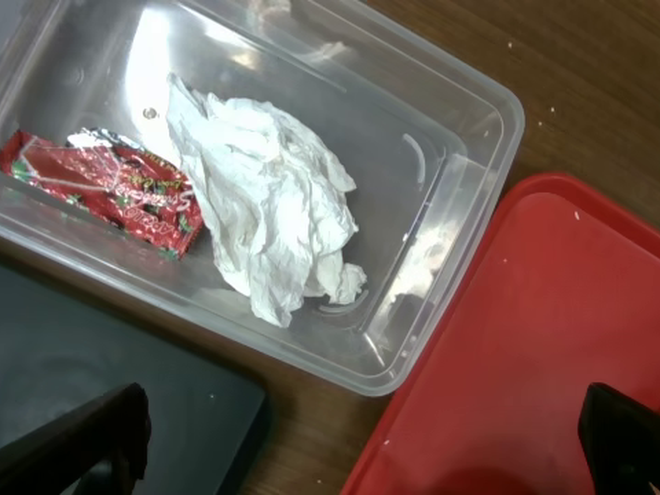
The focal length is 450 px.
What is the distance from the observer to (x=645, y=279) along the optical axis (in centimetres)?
35.0

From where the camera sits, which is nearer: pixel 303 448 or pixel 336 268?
pixel 336 268

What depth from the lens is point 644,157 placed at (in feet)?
1.15

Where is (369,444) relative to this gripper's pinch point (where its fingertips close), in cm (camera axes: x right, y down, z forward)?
(2.3, 11.7, 24.5)

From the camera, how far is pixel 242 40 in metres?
0.33

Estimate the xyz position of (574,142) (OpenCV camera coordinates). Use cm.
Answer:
(19.8, -8.6, 34.6)

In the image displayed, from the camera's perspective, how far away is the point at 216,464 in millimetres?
338

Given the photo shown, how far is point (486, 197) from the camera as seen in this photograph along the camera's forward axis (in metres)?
0.24

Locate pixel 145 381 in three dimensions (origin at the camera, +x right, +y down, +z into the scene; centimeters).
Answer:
(-13.3, 9.7, 33.3)

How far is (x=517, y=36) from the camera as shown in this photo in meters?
0.34

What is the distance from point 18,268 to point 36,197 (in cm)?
5.7

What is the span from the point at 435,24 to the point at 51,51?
0.28 meters

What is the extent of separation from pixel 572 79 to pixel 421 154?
14.4cm

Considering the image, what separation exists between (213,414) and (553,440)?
27.1 centimetres

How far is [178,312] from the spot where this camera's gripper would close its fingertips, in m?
0.16

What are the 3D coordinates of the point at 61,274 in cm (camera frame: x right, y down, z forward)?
(-18.9, 1.9, 33.0)

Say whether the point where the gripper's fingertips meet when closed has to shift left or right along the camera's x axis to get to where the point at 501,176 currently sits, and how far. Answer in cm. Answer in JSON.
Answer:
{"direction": "right", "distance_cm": 8.7}

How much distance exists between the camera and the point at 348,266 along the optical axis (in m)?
0.32

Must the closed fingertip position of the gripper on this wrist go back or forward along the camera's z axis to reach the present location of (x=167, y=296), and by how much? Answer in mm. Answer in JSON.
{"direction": "forward", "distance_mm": 144}

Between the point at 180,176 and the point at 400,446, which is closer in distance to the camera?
the point at 180,176

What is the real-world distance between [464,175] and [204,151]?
18.6 cm

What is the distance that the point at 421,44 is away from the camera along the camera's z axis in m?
0.23

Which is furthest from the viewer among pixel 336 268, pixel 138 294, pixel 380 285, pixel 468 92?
pixel 380 285

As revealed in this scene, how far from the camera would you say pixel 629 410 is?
75 mm

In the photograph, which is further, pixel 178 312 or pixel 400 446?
pixel 400 446

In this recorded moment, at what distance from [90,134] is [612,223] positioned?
1.304 feet

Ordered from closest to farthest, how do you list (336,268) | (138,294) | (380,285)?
(138,294) < (336,268) < (380,285)
